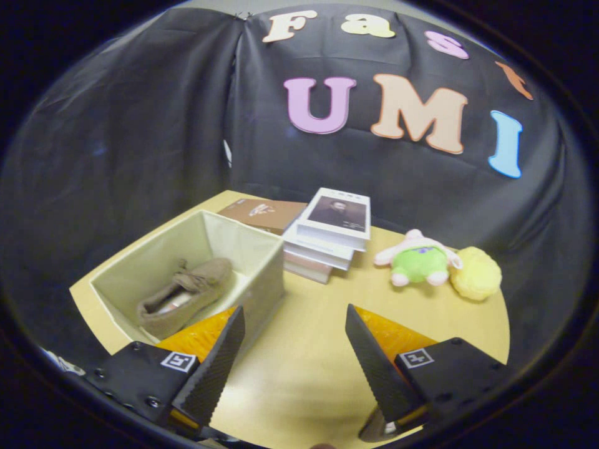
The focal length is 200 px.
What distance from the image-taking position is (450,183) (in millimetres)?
605

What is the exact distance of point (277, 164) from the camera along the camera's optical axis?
3.065 feet

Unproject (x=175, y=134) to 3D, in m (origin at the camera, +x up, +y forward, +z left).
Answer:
(0.431, 0.649, 0.504)

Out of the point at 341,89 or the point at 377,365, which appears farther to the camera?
the point at 341,89

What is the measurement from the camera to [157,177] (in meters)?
0.643

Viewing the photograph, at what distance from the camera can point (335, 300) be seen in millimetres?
392

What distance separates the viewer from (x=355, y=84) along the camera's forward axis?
23.07 inches

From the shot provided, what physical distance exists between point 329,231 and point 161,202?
68.4 centimetres

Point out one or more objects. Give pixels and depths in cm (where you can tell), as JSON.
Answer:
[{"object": "box", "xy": [262, 281], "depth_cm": 27.0}, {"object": "plush toy", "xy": [420, 262], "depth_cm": 39.3}, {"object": "yellow ball", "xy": [478, 274]}]

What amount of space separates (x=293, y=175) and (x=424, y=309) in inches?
31.57

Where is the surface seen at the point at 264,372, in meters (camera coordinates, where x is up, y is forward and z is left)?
(-0.277, 0.246, 0.057)

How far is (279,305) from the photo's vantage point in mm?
378

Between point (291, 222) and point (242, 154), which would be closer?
point (291, 222)

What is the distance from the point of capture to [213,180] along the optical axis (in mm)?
930

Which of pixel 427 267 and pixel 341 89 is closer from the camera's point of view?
pixel 427 267

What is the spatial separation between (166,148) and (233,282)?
0.673 metres

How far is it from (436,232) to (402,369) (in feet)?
2.767

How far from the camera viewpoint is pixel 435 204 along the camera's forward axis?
0.676m
